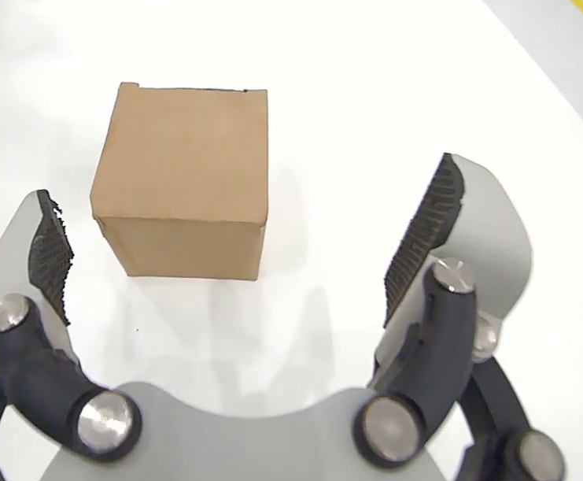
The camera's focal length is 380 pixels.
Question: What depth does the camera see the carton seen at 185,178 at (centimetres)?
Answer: roughly 17.0 centimetres

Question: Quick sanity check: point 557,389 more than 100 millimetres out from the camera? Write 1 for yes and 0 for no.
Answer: 1

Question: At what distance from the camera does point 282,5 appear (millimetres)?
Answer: roughly 363 millimetres

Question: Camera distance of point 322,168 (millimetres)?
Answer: roughly 284 millimetres

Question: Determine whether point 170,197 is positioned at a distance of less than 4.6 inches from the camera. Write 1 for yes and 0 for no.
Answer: 0

